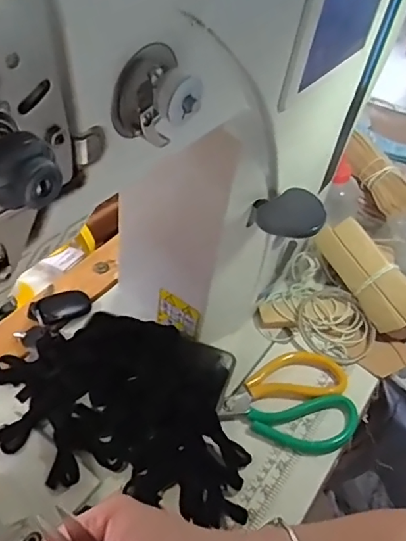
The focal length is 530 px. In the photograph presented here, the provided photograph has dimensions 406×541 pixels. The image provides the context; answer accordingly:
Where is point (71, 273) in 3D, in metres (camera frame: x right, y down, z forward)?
(-0.146, 0.003, 0.604)

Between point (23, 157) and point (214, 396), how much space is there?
364 millimetres

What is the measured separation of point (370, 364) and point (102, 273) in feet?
1.015

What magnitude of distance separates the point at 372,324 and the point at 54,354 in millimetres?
323

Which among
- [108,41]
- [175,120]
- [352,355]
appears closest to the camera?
[108,41]

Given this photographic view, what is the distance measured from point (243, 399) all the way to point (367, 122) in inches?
20.78

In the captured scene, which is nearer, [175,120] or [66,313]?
[175,120]

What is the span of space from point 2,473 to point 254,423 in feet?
0.703

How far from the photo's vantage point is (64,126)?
194mm

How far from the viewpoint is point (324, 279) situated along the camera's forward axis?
608 mm

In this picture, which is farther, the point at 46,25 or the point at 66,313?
the point at 66,313

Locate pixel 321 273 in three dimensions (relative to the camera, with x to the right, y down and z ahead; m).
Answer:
(0.139, 0.004, 0.609)

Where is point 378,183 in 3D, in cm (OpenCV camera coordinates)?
(21.5, -10.6, 62.8)

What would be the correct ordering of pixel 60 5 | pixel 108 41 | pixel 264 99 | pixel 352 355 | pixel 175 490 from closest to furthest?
1. pixel 60 5
2. pixel 108 41
3. pixel 264 99
4. pixel 175 490
5. pixel 352 355

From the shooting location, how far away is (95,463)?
17.97 inches

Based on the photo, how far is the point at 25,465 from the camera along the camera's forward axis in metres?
0.447

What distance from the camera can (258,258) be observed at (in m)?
0.492

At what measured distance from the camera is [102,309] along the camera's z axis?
566 mm

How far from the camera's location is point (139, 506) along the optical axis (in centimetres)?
33.2

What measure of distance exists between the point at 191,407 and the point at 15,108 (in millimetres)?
354

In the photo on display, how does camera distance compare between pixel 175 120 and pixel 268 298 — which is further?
pixel 268 298

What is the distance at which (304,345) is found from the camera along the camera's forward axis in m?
0.561

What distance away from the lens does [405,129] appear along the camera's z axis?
3.040 feet
